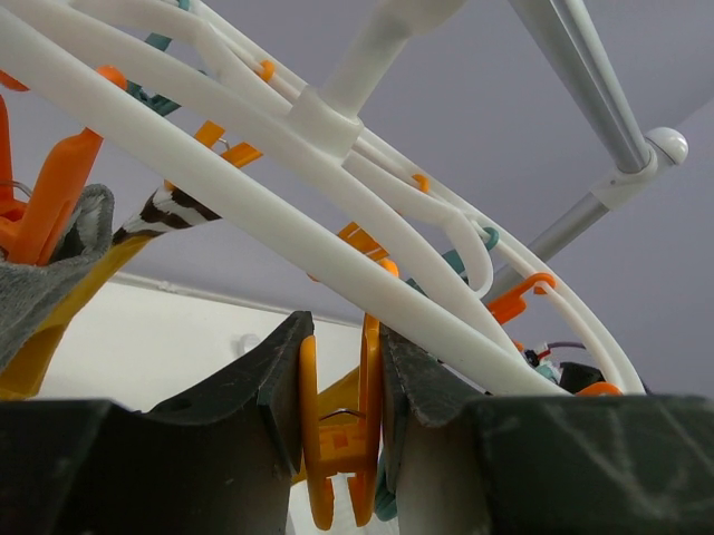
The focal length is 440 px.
<question>please estimate depth for the spot at (171, 260)
(Unit: millimetres) Don't use digits.</question>
<answer>Six hundred six millimetres</answer>
<question>Relative to the camera, is the spot at (526, 80) farther off than the spot at (134, 136)? Yes or no?</question>
<answer>Yes</answer>
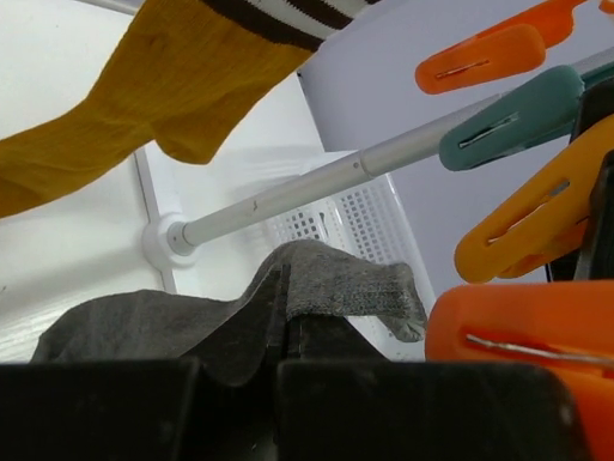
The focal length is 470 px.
<question>please estimate depth for the spot at (409, 249)
(Unit: millimetres) Don't use digits.</question>
<answer>Seven hundred sixty millimetres</answer>
<question>Relative to the camera, is the spot at (52, 278) farther off than the spot at (274, 90)? Yes or no?</question>
<answer>No</answer>
